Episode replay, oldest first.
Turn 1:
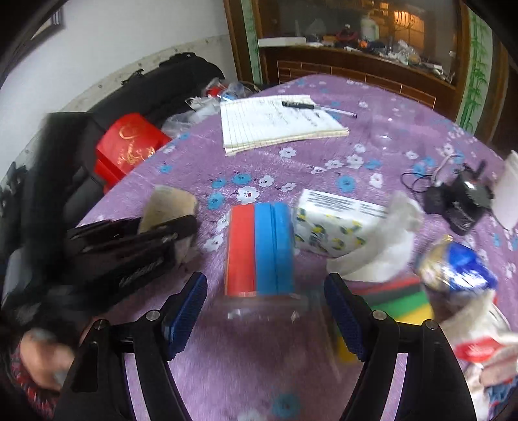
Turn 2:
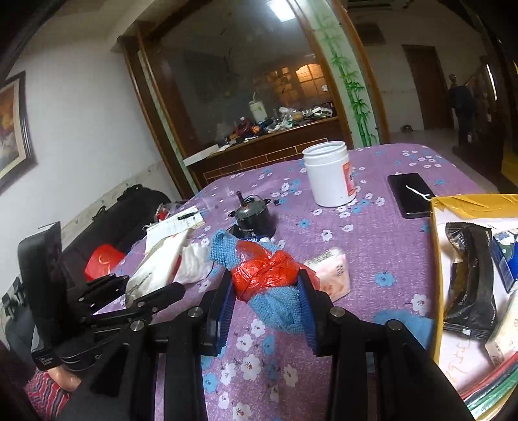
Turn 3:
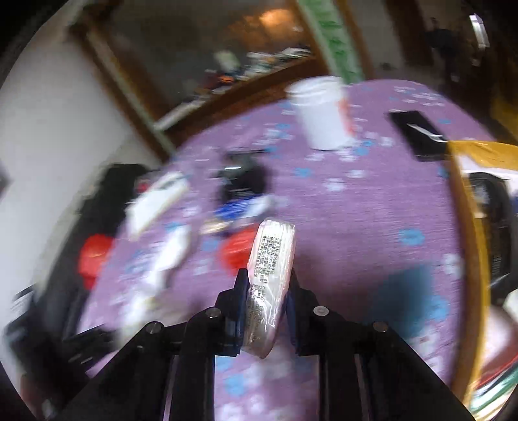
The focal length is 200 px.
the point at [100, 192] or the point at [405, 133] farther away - The point at [100, 192].
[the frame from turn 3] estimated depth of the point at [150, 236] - 14 inches.
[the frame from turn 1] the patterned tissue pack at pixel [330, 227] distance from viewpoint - 5 inches.
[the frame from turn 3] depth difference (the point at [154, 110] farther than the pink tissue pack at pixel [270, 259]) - 42 inches.
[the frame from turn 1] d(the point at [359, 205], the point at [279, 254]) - 3 inches.
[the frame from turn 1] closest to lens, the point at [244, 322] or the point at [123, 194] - The point at [244, 322].
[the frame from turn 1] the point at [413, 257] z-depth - 6 inches.
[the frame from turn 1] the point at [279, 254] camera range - 6 inches.
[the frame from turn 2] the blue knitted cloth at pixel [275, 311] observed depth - 4 inches.
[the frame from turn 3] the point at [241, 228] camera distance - 8 inches.
